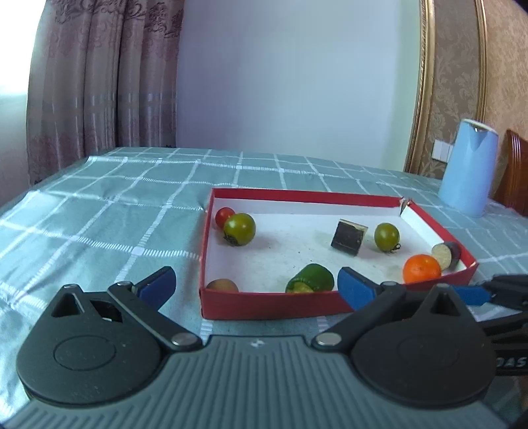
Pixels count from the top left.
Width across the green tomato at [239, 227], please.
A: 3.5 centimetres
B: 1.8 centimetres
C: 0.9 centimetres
A: 3.5 centimetres

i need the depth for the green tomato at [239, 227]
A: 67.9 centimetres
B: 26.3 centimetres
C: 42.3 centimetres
B: 26.3 centimetres

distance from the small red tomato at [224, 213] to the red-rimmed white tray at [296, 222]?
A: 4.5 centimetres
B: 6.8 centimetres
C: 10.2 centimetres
C: 10.2 centimetres

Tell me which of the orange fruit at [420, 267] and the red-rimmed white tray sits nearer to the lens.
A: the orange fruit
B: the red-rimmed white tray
A: the orange fruit

